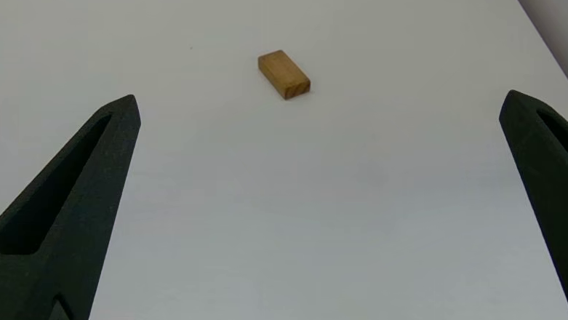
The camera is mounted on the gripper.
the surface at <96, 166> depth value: 0.09 meters
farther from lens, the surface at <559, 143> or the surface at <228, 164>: the surface at <228, 164>
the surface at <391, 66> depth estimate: 0.49 meters
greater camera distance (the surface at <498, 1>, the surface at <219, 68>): the surface at <498, 1>
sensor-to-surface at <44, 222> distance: 0.09 meters
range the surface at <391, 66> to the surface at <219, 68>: 0.18 meters
